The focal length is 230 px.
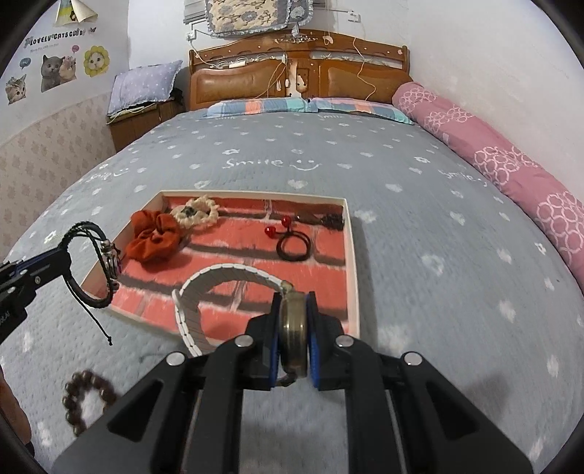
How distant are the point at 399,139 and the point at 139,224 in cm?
91.3

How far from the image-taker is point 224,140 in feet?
2.372

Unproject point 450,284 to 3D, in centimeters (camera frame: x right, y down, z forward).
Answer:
(20.5, 6.0, 23.8)

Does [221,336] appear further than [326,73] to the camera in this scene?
No

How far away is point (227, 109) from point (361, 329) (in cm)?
135.7

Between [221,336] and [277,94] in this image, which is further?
[277,94]

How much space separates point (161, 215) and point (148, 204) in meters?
0.078

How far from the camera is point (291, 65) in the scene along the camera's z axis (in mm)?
1304

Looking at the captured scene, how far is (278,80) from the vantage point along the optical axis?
134.7cm

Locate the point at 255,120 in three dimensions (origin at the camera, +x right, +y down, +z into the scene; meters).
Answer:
(-0.183, -0.584, 0.984)

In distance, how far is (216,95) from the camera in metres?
1.390

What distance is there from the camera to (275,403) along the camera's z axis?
15.2 centimetres

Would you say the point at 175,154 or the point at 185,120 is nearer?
the point at 175,154

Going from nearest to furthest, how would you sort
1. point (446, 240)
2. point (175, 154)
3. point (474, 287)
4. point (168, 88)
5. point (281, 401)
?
point (281, 401)
point (474, 287)
point (446, 240)
point (175, 154)
point (168, 88)

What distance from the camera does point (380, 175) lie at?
485 mm

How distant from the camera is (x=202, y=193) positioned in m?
0.352

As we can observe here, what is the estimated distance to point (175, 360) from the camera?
0.059 meters

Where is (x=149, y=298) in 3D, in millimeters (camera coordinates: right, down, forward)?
(-174, 71, 225)

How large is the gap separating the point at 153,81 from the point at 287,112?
1.157 meters

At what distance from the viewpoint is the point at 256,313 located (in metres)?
0.221

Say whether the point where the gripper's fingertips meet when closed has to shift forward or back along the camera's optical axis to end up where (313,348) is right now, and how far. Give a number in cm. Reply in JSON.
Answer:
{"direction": "back", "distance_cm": 5.5}

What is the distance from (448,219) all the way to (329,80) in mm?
1504

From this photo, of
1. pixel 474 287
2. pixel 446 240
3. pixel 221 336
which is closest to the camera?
pixel 221 336

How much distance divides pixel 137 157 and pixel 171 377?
0.898m

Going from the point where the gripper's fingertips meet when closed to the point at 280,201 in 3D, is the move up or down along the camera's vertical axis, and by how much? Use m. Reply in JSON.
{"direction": "up", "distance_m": 0.095}

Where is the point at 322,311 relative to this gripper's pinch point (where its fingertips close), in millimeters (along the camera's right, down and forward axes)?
(29, 38, 94)

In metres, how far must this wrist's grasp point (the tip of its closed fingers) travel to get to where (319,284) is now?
0.125
